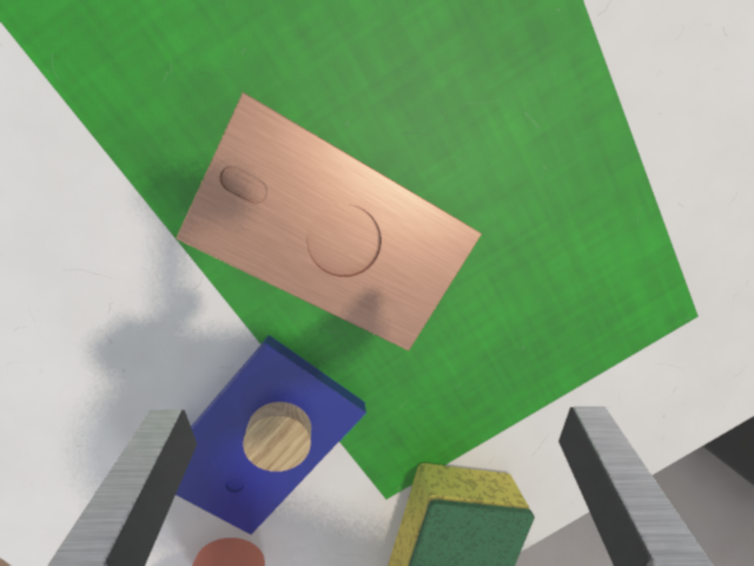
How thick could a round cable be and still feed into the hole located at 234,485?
approx. 0.5 inches

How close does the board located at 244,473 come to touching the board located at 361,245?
approx. 1.4 inches

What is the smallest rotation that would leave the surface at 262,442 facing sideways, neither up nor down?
approx. 90°

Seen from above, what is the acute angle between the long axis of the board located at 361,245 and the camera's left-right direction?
approx. 30°

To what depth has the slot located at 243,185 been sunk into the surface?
approx. 0.2 inches

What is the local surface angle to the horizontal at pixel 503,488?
approx. 90°

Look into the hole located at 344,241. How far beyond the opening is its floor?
approx. 0.2 inches

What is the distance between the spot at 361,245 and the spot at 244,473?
approx. 6.5 inches

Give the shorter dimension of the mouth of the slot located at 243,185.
approx. 0.5 inches

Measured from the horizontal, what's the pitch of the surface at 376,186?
approx. 0°

